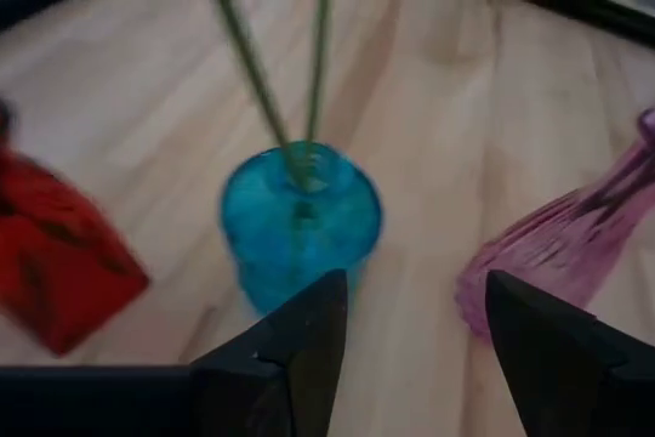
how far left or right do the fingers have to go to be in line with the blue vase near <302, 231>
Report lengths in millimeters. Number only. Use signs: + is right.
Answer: -44
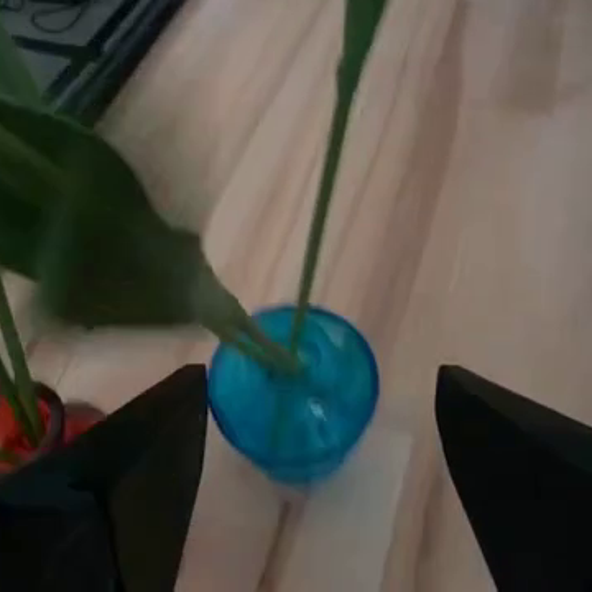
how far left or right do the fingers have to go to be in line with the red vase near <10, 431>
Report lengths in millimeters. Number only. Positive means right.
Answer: -107
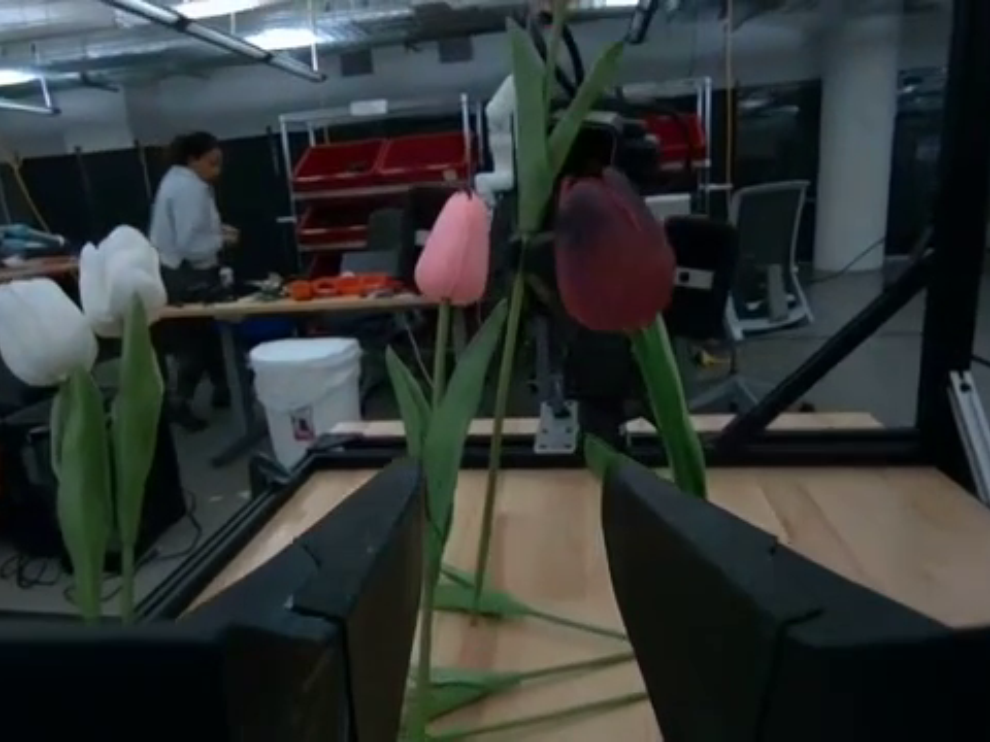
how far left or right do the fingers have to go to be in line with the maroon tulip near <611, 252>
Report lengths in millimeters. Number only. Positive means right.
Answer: +30
